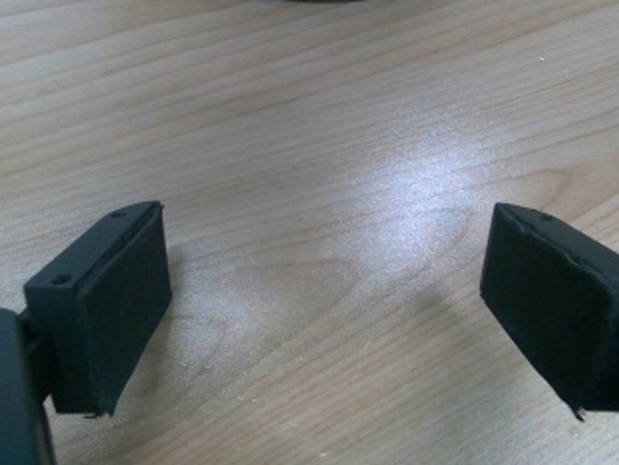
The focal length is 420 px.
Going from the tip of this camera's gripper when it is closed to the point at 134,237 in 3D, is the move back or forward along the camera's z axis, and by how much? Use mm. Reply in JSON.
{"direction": "back", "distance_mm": 33}

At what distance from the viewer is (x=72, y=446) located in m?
0.090

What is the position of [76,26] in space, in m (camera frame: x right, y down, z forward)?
(-0.077, -0.068, 0.136)

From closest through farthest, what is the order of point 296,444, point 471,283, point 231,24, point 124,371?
point 124,371, point 296,444, point 471,283, point 231,24

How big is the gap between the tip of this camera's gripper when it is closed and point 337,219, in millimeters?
11

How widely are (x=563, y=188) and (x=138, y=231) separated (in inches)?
5.13

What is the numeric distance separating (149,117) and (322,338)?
3.25 inches

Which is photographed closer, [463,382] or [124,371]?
[124,371]

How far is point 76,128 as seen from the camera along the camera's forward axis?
121 mm

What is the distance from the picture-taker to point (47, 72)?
5.00 inches

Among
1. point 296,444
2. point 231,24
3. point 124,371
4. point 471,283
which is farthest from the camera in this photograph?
point 231,24

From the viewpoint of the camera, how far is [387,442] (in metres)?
0.100

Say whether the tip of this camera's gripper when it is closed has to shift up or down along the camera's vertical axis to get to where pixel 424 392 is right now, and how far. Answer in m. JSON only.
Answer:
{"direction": "down", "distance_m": 0.038}

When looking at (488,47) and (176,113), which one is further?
(488,47)

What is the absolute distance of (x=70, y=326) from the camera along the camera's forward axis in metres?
0.063

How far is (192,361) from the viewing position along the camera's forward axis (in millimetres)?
101

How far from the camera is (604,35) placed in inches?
6.75

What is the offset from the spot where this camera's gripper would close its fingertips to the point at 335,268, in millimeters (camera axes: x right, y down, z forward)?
(0, 8, 4)

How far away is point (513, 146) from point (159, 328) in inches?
4.90

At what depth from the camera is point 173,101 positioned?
129 mm

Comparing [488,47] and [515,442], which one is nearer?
[515,442]

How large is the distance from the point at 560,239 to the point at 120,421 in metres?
0.100

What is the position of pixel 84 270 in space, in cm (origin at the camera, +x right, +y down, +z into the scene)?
(-3.6, 0.6, 6.6)

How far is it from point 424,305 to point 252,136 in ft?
0.232

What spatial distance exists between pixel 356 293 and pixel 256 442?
0.044m

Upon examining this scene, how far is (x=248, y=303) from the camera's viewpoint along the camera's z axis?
0.108 meters

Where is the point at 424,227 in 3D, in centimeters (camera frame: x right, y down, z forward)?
(3.4, -0.1, 12.5)
